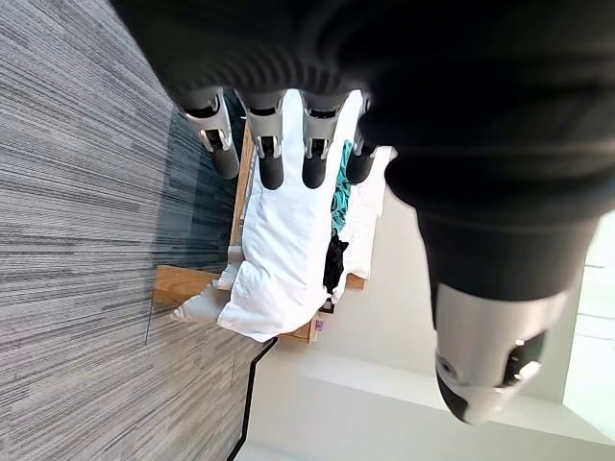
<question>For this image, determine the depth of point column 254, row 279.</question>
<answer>35.3 inches</answer>
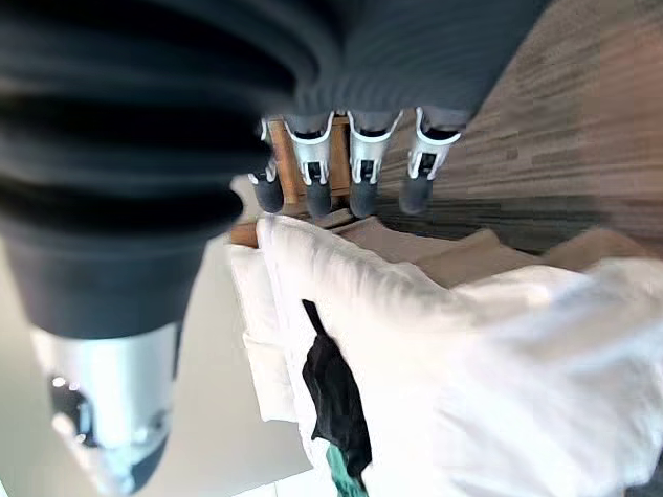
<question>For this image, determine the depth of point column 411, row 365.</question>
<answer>13.6 inches</answer>
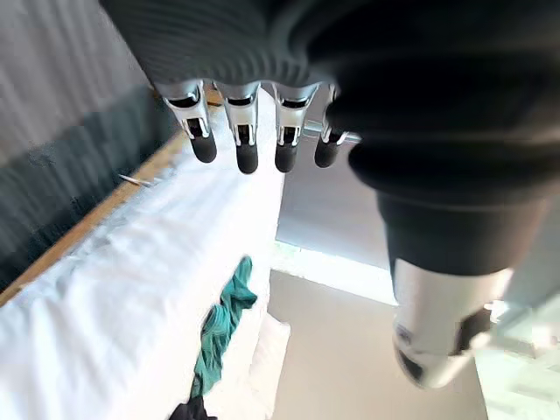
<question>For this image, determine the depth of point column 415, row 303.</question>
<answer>4.0 inches</answer>
